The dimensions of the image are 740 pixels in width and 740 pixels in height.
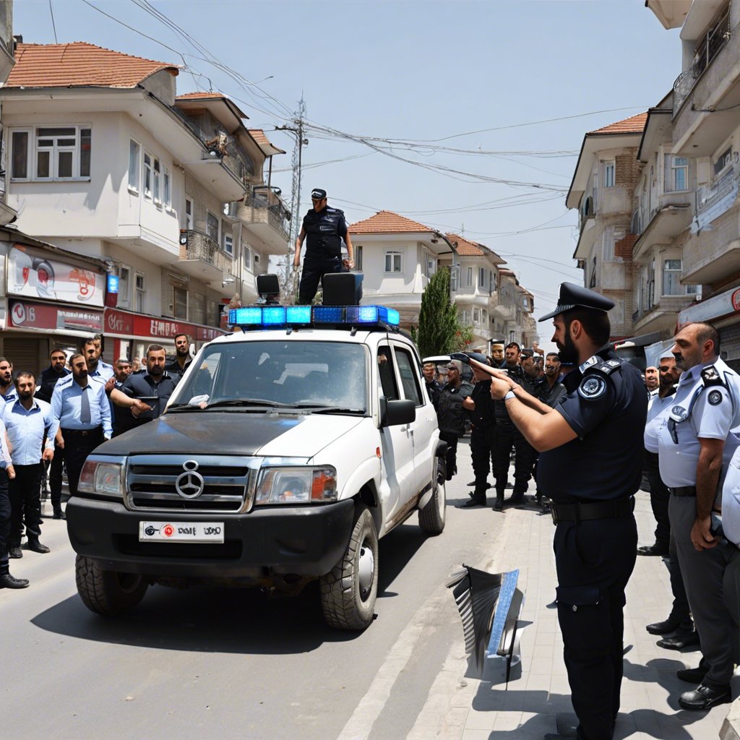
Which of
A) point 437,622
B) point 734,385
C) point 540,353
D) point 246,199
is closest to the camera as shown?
point 734,385

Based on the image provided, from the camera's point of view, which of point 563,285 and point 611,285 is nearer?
point 563,285

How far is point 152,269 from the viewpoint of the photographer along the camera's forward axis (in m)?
28.4

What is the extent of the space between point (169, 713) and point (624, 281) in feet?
127

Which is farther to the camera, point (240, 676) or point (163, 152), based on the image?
point (163, 152)

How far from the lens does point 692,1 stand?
22.5 meters

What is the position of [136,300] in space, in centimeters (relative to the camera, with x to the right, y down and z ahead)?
(-735, -219, 2698)

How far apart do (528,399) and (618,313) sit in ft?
128

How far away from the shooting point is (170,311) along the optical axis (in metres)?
30.2

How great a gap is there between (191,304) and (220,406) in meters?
27.2

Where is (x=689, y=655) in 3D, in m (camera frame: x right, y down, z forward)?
(1.92, 1.72, 5.17)

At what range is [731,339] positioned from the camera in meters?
20.6

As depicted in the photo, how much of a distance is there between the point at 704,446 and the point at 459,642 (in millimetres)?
2180

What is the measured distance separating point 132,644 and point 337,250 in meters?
5.13

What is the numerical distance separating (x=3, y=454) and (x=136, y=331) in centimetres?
1817

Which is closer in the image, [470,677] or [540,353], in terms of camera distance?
[470,677]

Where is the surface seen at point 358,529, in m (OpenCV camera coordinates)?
(-0.08, 1.07, 5.76)

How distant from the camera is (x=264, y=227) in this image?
3925 cm

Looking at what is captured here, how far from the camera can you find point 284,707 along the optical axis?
449 centimetres

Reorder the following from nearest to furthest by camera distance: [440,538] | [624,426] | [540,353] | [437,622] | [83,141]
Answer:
[624,426], [437,622], [440,538], [540,353], [83,141]

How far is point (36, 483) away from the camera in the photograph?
8.57 metres

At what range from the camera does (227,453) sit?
17.4ft

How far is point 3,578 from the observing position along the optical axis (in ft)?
23.5
